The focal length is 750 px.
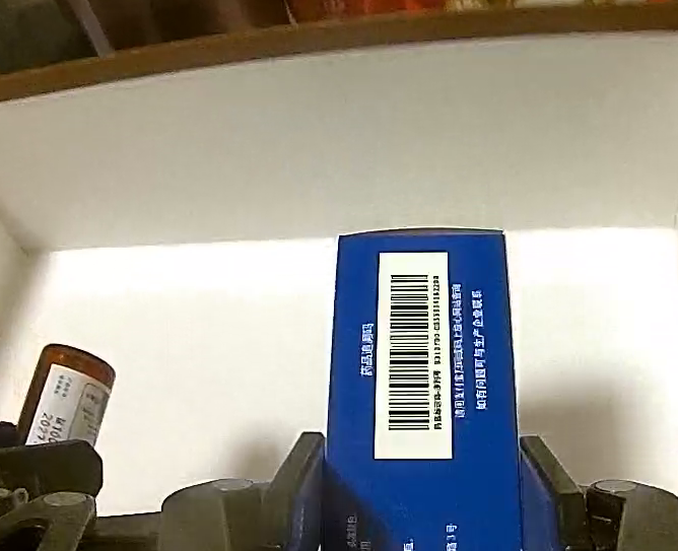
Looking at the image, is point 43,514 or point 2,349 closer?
point 43,514

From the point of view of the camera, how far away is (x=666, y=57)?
230mm

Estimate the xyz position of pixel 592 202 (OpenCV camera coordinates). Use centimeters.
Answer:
(10.2, -3.0, 29.6)

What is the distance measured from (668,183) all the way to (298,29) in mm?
153

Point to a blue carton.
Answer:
[421, 383]

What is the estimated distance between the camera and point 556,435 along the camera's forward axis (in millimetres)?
265

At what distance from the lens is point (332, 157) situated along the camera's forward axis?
29.9 cm

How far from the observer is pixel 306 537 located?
105 millimetres

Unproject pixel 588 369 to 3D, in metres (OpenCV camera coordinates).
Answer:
(0.094, 0.036, 0.277)

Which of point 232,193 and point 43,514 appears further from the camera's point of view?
point 232,193

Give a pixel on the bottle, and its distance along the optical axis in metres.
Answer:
[71,395], 0.198 metres

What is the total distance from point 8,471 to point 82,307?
21.5 cm

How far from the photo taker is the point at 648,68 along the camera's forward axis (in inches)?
9.26

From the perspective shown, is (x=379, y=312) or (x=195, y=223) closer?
(x=379, y=312)

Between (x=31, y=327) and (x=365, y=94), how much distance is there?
211 millimetres

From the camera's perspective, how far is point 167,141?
0.30 meters

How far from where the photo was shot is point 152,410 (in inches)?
12.42

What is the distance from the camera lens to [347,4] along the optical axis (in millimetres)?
383

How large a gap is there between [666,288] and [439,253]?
179mm
